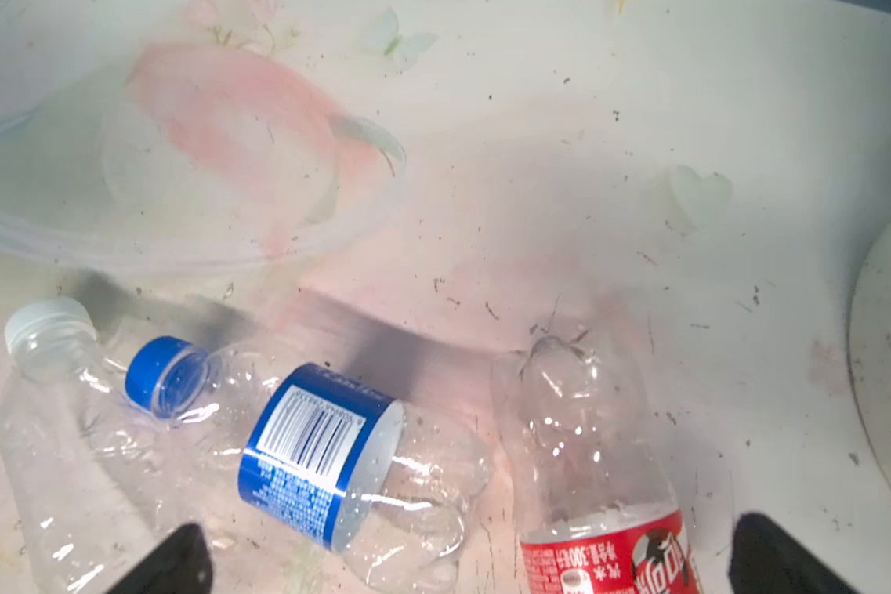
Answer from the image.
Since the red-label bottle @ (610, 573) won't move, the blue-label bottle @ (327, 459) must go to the right in the image to meet it.
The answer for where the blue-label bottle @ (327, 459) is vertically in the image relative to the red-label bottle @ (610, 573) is up.
